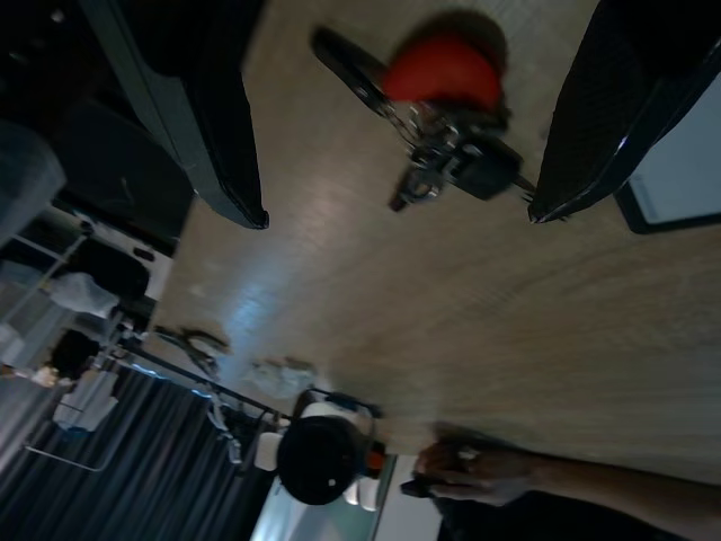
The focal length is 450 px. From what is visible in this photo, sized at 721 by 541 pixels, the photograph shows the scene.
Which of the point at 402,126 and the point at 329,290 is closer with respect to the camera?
the point at 402,126

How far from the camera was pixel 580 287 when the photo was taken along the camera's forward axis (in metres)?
0.317

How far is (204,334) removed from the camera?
733 millimetres

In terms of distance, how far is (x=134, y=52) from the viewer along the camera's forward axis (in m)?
0.061

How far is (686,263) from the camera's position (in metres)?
0.264

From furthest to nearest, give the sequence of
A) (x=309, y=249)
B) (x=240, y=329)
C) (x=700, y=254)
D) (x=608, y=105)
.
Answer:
(x=240, y=329) → (x=309, y=249) → (x=700, y=254) → (x=608, y=105)

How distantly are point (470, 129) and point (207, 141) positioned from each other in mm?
164

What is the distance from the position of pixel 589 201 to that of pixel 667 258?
0.712ft

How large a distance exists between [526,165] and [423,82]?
0.225ft

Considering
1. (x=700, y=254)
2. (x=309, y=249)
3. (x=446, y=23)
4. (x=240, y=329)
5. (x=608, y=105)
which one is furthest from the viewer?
(x=240, y=329)

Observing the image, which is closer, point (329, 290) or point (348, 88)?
point (348, 88)

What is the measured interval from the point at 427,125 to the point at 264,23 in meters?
0.086

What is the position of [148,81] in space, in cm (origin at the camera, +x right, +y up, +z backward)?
(-3.1, 2.7, -6.5)

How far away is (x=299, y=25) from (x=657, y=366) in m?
0.380

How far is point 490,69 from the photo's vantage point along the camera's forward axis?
0.603 ft

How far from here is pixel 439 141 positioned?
0.225 metres

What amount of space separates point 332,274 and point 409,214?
0.427 ft

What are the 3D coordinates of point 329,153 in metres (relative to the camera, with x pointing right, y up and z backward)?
(-0.020, 0.070, -0.265)

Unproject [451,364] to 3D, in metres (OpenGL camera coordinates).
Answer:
(0.099, -0.101, -0.523)

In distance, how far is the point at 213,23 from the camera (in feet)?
0.227

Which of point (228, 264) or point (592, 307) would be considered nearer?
point (592, 307)

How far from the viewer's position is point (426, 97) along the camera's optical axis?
203 mm

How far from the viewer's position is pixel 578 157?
0.292 ft
